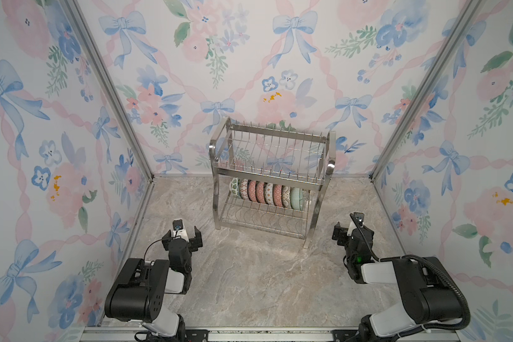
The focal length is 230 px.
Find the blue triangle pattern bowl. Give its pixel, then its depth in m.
(244, 192), 1.025 m
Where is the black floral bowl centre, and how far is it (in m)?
(251, 187), 1.019 m
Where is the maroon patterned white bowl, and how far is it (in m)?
(286, 189), 1.007 m
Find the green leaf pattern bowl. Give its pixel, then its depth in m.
(234, 186), 1.025 m
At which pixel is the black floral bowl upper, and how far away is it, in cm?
(277, 192), 100.1 cm
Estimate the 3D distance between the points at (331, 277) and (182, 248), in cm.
57.1
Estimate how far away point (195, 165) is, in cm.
122.0
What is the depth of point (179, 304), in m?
0.833
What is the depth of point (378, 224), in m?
1.051
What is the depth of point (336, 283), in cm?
88.2
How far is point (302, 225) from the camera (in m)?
1.021
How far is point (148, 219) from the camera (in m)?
1.064
